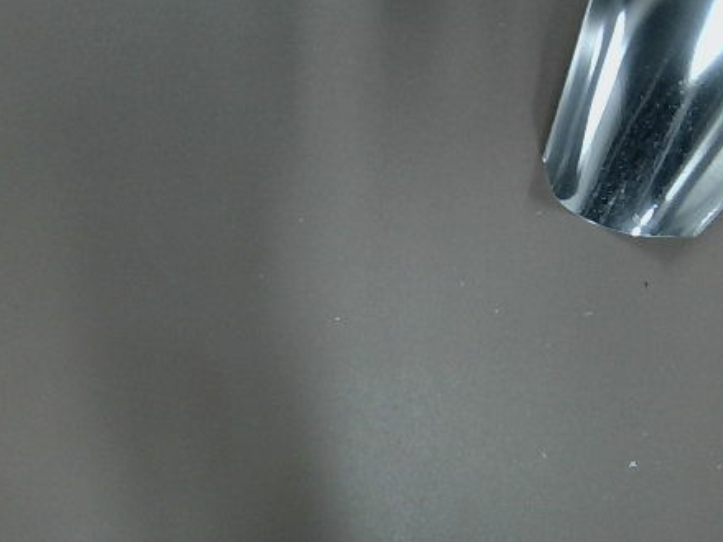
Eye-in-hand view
Is point [305, 201] less than 10 cm away from where the picture was taken? Return a boolean. false
What's the distance from my viewpoint to the metal scoop located at [718, 35]? I need it in cm. 26.6 cm
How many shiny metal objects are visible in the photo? There is one shiny metal object.
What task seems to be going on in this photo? No clear task can be made out, as the photo mainly shows a mostly bare surface and part of a metal object.
i need the depth for point [440, 371]
I need it in cm. 32.1 cm
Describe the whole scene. A plain grey-brown surface fills most of the view, with a few tiny pale specks scattered on it and soft shadows across it. A shiny, curved piece of metal with a rounded end reaches in from the upper right corner.
How far is point [570, 127] from me, looking through this camera? I need it in cm. 29.1 cm
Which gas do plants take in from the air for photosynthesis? Plants take in carbon dioxide for photosynthesis.
